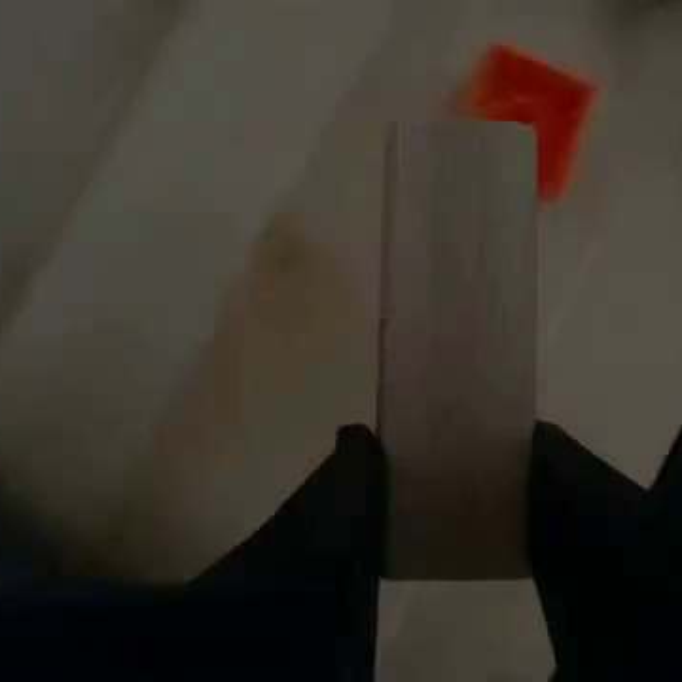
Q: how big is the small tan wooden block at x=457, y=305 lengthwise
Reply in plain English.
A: 7.4 cm.
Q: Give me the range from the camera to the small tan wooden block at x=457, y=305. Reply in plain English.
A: It's about 10.0 cm away.
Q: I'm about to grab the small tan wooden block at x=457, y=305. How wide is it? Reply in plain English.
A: I'd say 2.5 cm.
